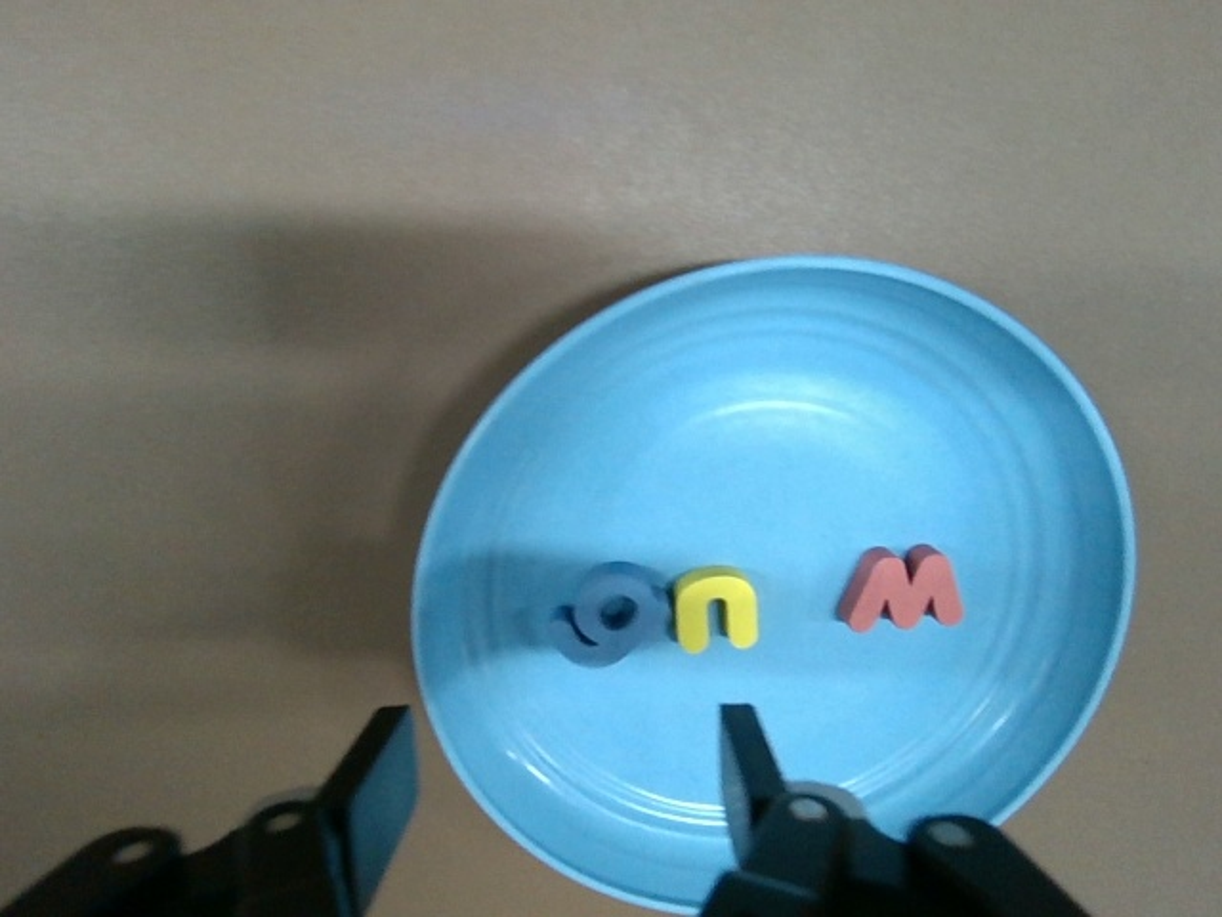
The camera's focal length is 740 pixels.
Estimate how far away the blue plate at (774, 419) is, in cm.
19.5
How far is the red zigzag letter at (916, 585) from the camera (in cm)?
21.0
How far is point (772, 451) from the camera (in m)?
0.207
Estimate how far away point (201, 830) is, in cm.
23.4
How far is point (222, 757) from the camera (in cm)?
22.8
